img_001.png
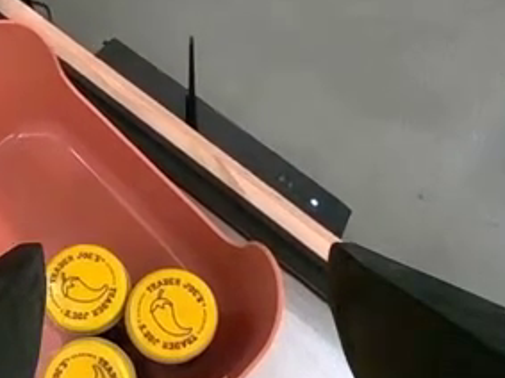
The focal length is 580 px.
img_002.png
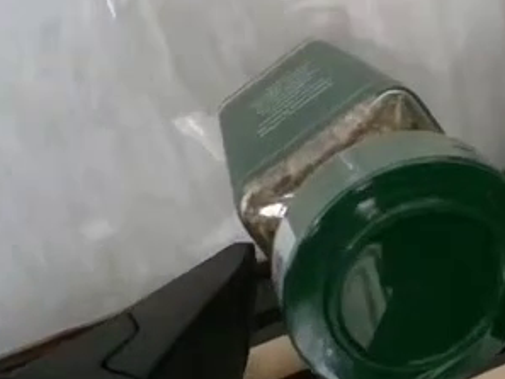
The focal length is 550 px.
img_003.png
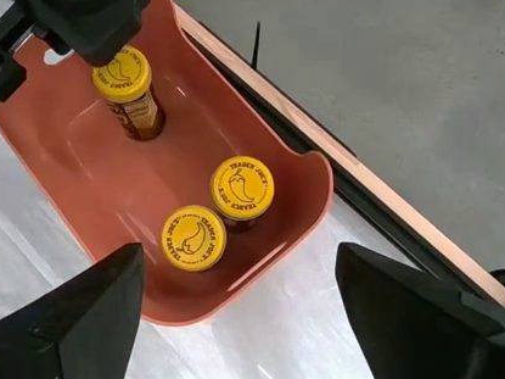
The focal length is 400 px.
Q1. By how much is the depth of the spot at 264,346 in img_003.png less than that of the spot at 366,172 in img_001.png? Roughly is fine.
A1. 4 ft

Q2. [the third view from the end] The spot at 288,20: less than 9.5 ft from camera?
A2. yes

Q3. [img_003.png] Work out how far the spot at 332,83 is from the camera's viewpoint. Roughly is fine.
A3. 5 ft

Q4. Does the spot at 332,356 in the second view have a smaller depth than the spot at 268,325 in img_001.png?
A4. yes

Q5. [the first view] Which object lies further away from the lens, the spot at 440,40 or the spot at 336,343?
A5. the spot at 440,40

